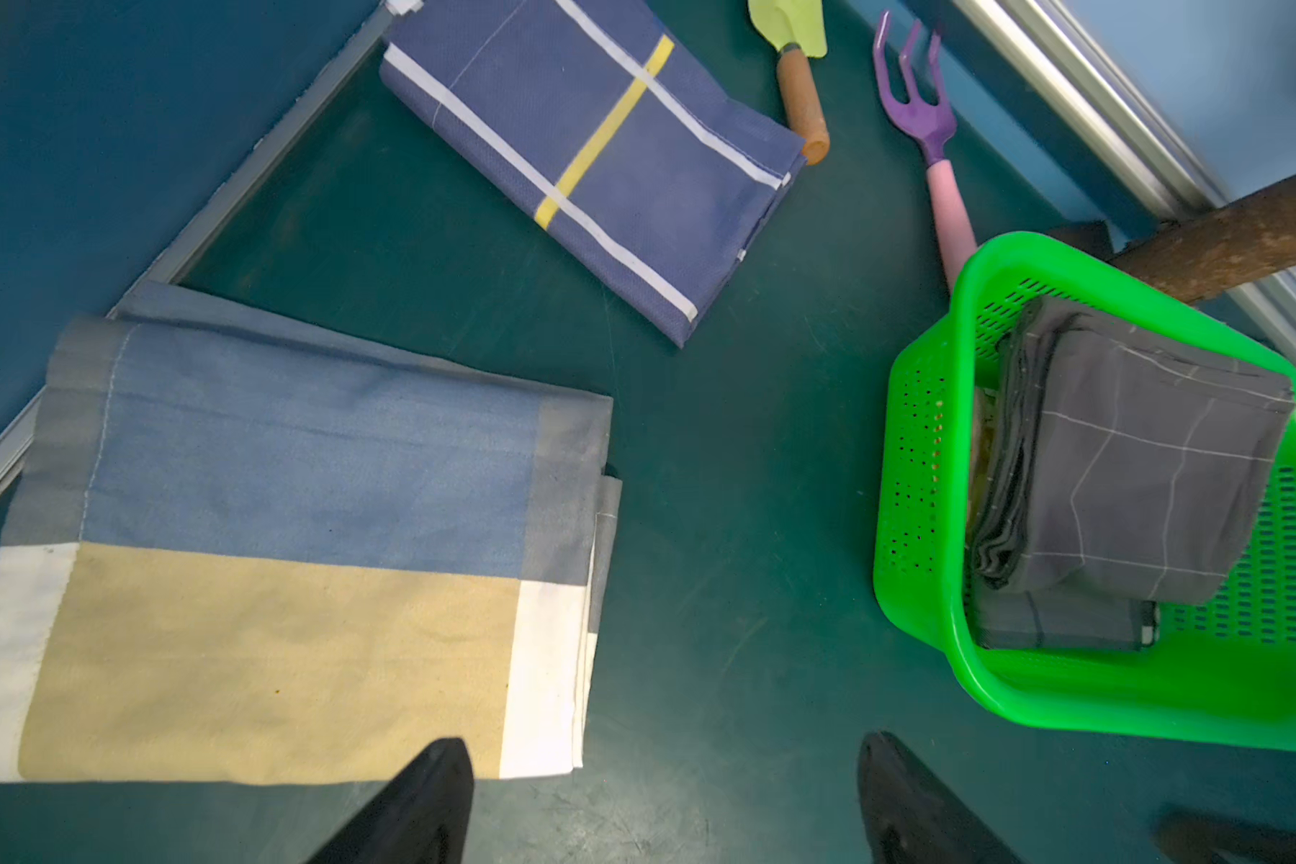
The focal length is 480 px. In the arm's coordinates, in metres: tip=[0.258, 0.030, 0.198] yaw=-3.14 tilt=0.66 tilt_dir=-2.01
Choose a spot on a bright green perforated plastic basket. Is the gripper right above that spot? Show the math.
Bright green perforated plastic basket: at (1107, 718)
Spot straight below the gripper: (570, 588)
Offset right in the image: about 0.275 m
Offset up in the image: about -0.067 m
Image right, in the arm's axes = (cos(yaw), sin(yaw)) = (cos(-3.14), sin(-3.14)) = (-1.000, -0.002)
Image up, in the arm's axes = (-sin(yaw), cos(yaw)) = (0.002, -1.000)
Move = offset right * image right + offset up * image up = 0.275 * (-1.000, -0.002) + (-0.067) * (0.002, -1.000) = (-0.275, 0.066) m
New position = tip + move = (0.258, 0.030) + (-0.275, 0.066) = (-0.017, 0.096) m
Distance to move = sqrt((-0.275)^2 + 0.066^2) = 0.283 m
Lined up (within 0.02 m)? 0.283 >= 0.02, so no
